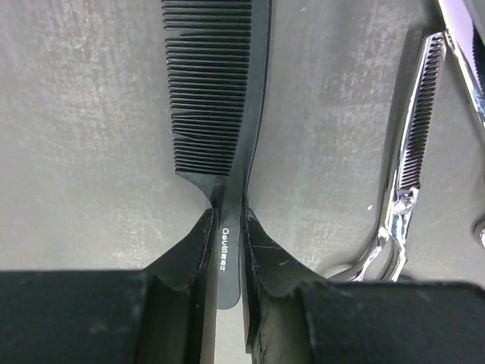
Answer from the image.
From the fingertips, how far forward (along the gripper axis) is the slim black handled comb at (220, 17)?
0.026 m
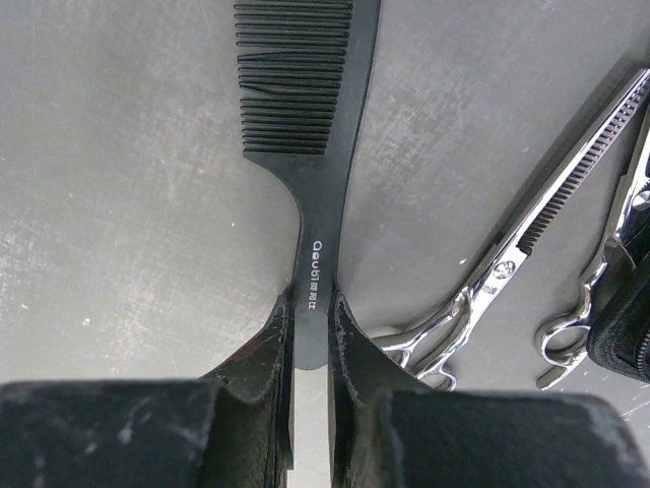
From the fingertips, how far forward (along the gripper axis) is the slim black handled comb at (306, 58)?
0.025 m
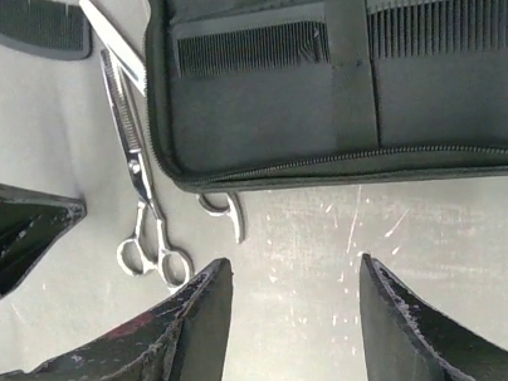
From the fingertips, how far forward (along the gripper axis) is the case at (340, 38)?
0.113 m
